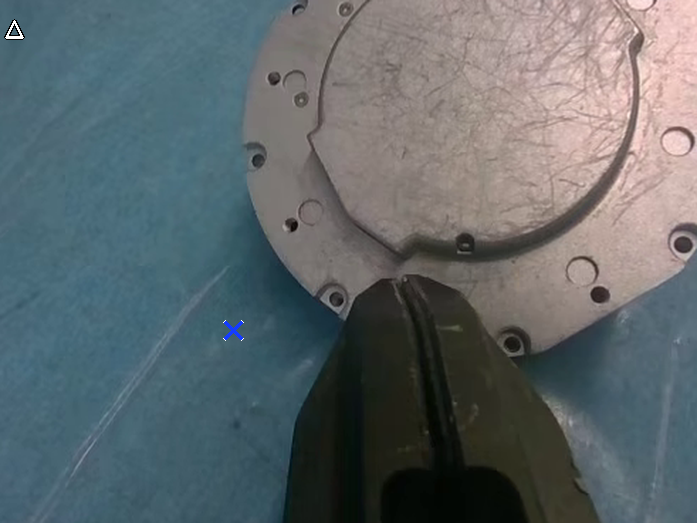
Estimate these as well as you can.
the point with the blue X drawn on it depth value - 13 cm
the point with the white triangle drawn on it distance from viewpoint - 18 cm
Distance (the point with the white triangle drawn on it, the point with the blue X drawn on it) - 13 cm
